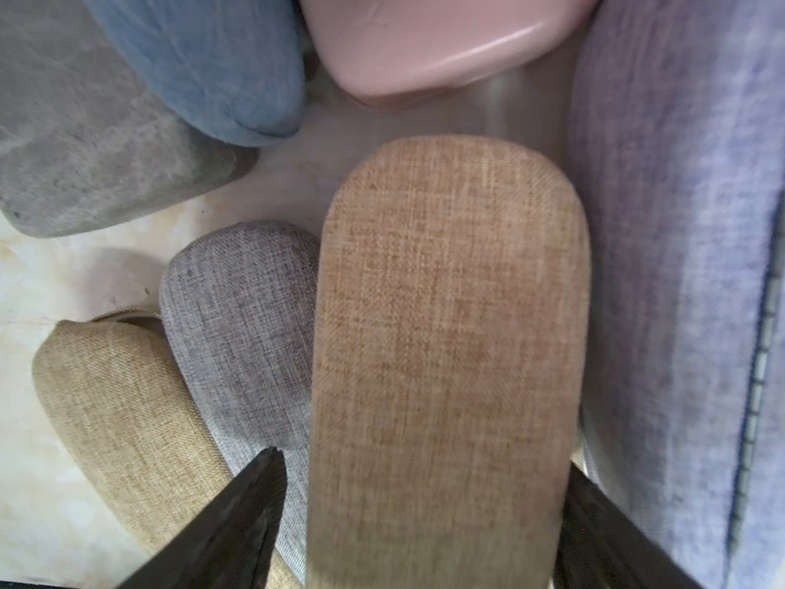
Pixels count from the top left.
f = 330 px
Would the NumPy slice img[:, img.shape[1] // 2:] include the part of the grey case near (240, 326)?
No.
Suppose the image is mirrored across its vertical midline. Is the lavender case near (694, 255) then left or right of centre?
Left.
